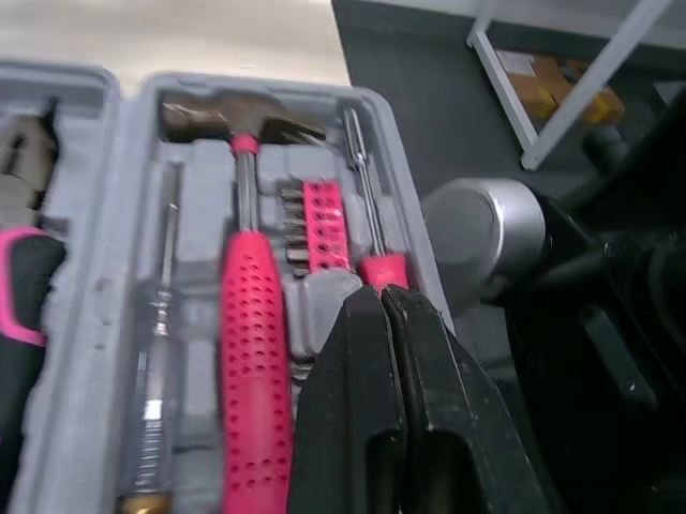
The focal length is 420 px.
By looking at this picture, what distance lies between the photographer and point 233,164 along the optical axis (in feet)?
0.56

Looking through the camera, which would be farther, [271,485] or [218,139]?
[218,139]

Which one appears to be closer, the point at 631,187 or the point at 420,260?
the point at 420,260

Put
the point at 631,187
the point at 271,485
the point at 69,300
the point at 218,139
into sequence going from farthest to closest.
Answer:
the point at 631,187 > the point at 218,139 > the point at 69,300 > the point at 271,485

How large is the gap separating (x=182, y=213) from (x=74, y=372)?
6.1 cm

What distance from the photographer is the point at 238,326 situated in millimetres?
130

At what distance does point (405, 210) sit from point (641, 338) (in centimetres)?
13.4

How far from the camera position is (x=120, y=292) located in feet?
0.45

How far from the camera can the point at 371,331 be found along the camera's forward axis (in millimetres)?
71

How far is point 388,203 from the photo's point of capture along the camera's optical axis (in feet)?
0.56

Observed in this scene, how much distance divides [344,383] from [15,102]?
195mm

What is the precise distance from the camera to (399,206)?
169 mm

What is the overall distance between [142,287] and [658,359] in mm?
221

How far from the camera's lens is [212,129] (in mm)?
177

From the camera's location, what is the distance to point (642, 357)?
0.20m

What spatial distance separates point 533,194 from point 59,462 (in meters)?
0.29

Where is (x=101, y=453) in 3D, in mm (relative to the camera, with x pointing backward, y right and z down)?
(-114, -68, 54)

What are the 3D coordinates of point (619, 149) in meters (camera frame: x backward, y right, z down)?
(-0.432, 0.281, -0.111)

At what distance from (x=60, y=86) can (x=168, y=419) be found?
145mm

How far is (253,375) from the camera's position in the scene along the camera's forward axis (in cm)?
12.2

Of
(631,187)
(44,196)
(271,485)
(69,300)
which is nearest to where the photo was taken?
(271,485)

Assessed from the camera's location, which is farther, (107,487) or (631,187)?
(631,187)

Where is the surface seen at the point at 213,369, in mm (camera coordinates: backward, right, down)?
(-134, -42, 36)
